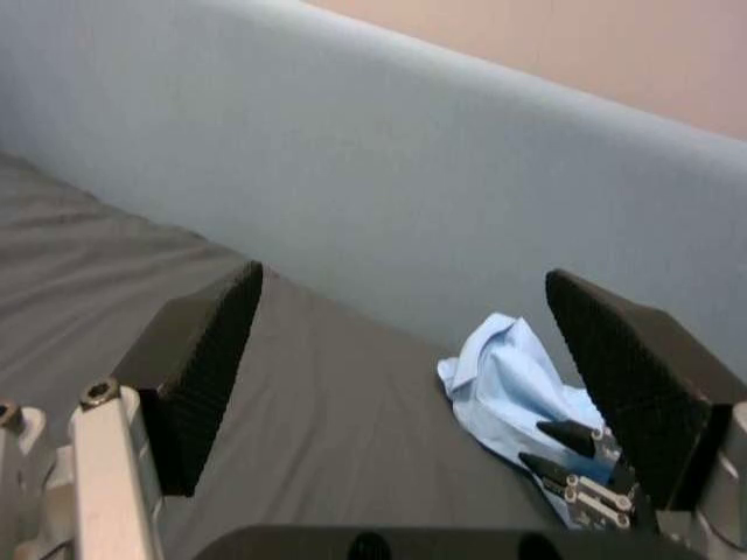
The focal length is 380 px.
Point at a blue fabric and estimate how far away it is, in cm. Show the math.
Pixel: (504, 385)
Endpoints: (489, 448), (563, 385)
Apparent span = sqrt((563 - 489)^2 + (448 - 385)^2) = 97 px
Actual span ≈ 12.3 cm
Depth = focal length * actual span / apparent span = 380 * 12.3 / 97 = 48.2 cm
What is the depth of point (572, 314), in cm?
11.4
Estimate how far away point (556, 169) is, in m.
0.60
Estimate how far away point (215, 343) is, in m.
0.10
